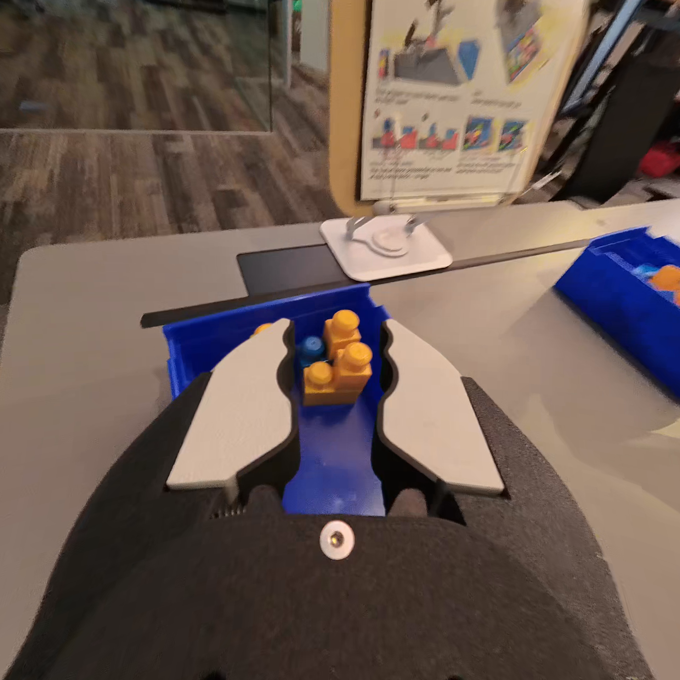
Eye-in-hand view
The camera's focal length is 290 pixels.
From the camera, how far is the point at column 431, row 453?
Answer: 6.9 cm
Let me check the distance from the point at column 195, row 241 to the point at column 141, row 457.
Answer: 47.6 cm
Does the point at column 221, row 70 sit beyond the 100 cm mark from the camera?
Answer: yes
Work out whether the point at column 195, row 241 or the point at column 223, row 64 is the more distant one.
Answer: the point at column 223, row 64
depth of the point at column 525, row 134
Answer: 39.8 cm
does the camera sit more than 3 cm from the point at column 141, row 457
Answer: yes
